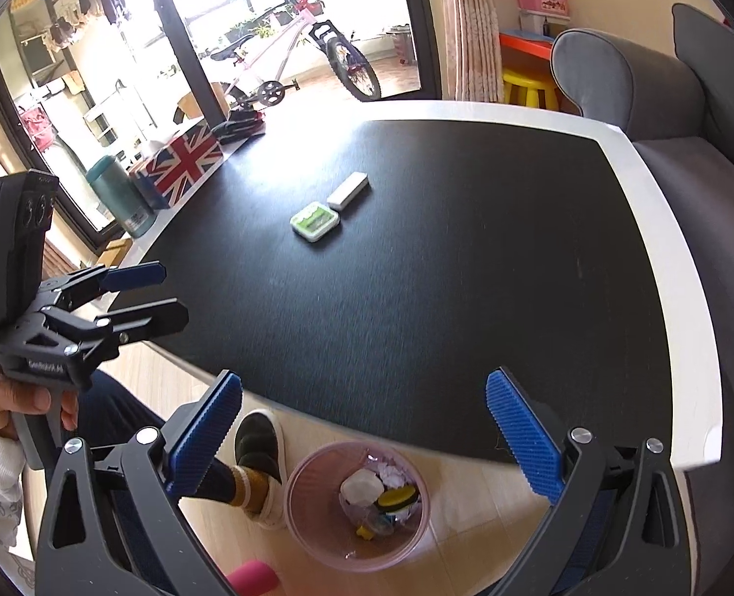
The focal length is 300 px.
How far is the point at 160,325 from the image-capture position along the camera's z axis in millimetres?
133

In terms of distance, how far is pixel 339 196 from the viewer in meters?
0.318

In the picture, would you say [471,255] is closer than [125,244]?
Yes

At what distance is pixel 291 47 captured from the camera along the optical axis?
1190 mm

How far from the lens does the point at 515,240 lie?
0.249m

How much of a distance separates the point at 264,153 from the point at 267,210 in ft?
0.616

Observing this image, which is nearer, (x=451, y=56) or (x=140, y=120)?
(x=451, y=56)

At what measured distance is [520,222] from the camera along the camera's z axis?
10.21 inches

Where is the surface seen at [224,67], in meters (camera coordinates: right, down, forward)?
(-0.762, -1.229, 1.138)

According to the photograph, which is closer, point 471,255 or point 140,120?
point 471,255

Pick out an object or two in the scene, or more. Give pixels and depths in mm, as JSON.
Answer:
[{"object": "bin", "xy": [313, 536], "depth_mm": 362}, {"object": "box", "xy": [185, 159], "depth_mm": 436}, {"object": "yellow disc", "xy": [396, 499], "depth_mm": 477}]

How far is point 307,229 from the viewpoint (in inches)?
11.83

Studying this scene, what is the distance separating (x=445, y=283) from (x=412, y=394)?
0.094 m

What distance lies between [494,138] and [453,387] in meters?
0.345

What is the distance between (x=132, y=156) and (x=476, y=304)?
325.9 cm

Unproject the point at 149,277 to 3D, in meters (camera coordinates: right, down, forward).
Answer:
(-0.178, -0.016, 0.203)

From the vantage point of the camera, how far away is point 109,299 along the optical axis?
13.34 inches

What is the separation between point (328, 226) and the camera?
29.8 centimetres
